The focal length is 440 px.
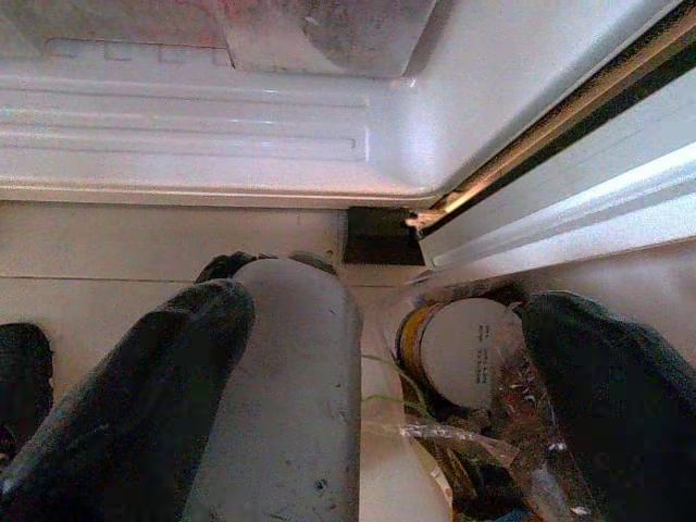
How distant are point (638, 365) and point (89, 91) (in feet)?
1.446

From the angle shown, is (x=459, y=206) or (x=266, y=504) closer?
(x=266, y=504)

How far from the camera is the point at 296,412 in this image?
0.346 ft

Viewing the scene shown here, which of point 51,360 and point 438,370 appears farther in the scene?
point 51,360

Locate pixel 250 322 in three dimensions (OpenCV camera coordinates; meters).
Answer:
(-0.023, 0.015, 0.102)

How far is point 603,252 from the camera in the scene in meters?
0.162

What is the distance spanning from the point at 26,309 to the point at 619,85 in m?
0.602

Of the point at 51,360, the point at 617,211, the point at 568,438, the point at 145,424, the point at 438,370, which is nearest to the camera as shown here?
the point at 145,424

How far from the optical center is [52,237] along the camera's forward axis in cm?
50.7

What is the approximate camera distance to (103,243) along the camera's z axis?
511 millimetres

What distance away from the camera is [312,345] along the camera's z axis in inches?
4.85

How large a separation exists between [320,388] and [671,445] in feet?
0.241

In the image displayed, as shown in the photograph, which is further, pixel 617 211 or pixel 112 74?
pixel 112 74

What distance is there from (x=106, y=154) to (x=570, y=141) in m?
0.369

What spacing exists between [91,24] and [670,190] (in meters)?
0.432

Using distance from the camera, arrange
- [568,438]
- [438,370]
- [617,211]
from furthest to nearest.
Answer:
[438,370] > [617,211] > [568,438]

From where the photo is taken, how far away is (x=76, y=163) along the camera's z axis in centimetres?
38.8

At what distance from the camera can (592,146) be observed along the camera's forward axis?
166mm

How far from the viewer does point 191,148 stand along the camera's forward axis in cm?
39.1

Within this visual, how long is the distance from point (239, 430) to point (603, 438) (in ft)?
0.235

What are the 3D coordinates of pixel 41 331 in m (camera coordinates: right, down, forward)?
(-0.353, 0.086, 0.505)

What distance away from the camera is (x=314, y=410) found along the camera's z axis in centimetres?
10.8

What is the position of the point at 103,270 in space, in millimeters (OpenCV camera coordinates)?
(-287, 16, 515)
